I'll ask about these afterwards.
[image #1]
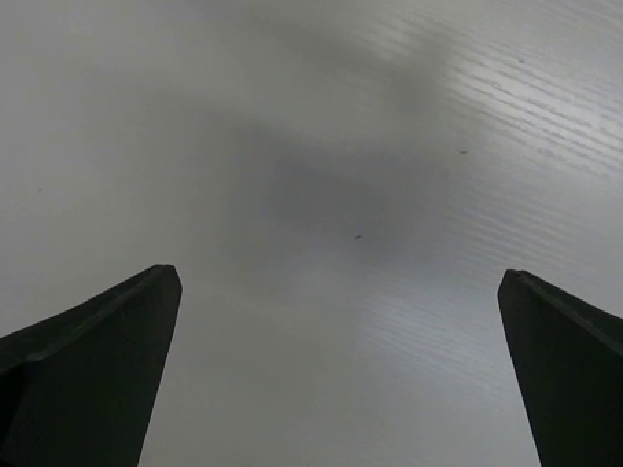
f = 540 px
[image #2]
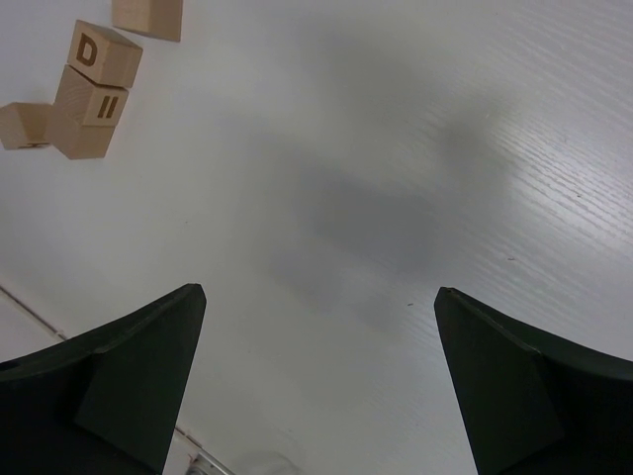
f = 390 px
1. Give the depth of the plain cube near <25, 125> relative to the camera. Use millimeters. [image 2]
approx. 293 millimetres
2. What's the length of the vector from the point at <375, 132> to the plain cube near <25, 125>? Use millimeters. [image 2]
approx. 266 millimetres
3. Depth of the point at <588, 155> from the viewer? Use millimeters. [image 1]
approx. 245 millimetres
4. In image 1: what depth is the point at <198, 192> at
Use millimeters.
approx. 288 millimetres
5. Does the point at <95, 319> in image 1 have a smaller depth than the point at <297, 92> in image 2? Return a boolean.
true
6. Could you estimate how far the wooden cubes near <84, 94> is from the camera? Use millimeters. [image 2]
approx. 263 millimetres
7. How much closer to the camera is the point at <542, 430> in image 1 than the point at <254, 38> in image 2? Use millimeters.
126 millimetres
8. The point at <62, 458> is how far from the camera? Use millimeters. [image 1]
approx. 94 millimetres
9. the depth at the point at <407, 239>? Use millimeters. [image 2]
approx. 246 millimetres
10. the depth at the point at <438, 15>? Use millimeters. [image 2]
approx. 209 millimetres
